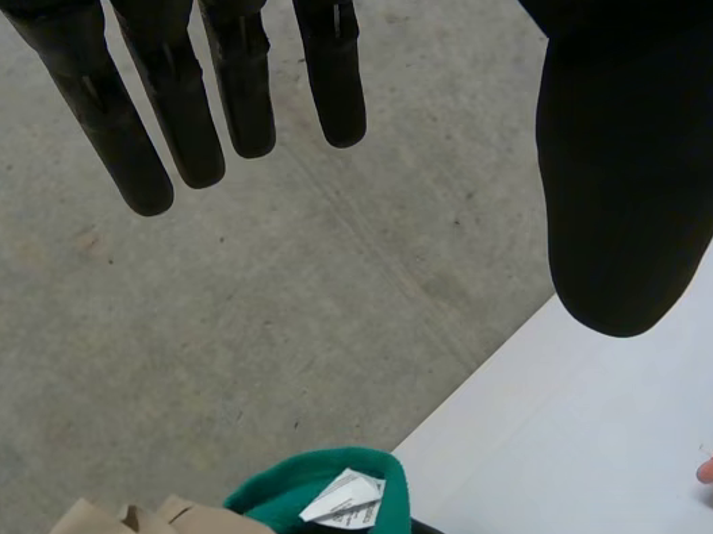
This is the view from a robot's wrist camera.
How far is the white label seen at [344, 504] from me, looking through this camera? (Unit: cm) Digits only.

29.5

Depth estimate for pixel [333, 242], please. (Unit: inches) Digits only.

24.9

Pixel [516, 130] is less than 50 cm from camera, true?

no

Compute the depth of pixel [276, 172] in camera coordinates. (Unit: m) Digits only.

0.625

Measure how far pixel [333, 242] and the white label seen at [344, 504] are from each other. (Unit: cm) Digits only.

37.6

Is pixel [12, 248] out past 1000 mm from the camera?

no

